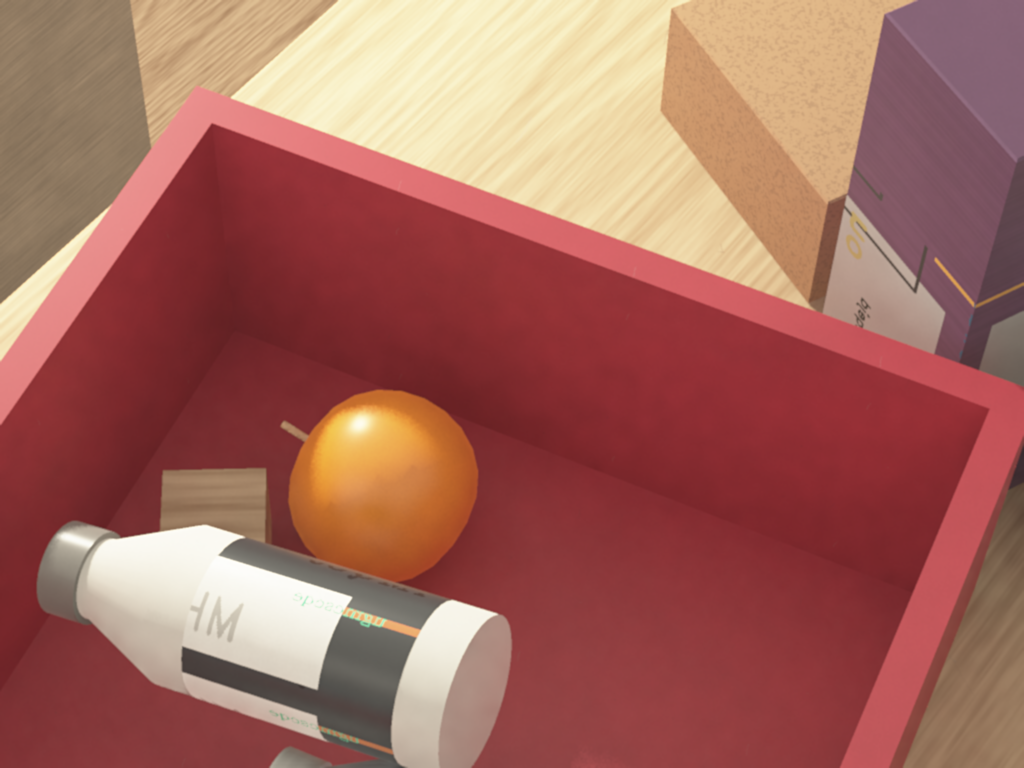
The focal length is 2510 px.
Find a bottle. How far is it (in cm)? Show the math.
Pixel: (289, 638)
Edge pixels: (41, 562), (500, 705)
Size in pixels = sqrt((500 - 41)^2 + (705 - 562)^2) = 481 px
Physical size: about 14.8 cm
Depth = focal length * physical size / size in pixels = 2510 * 14.8 / 481 = 77.2 cm
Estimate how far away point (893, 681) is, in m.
0.727
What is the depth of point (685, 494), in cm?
89.5
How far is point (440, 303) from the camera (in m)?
0.869
